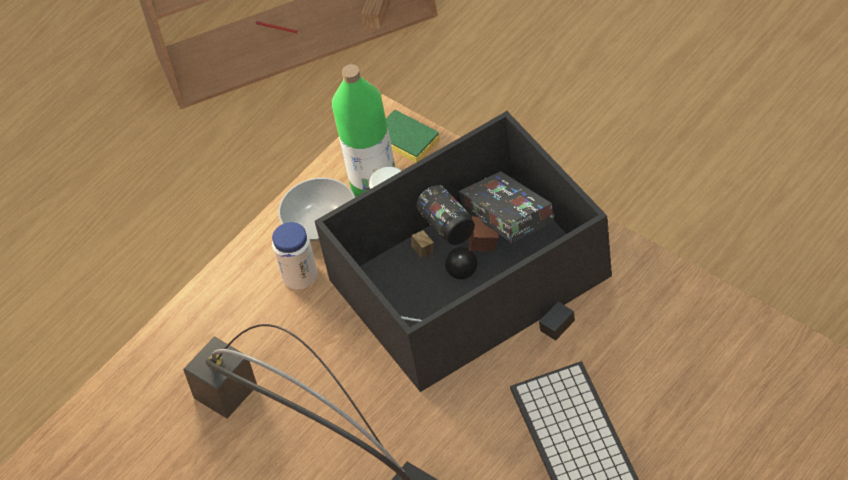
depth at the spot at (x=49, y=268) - 481 cm
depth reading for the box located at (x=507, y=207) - 362 cm
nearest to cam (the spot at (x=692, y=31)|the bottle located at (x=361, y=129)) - The bottle located at (x=361, y=129)
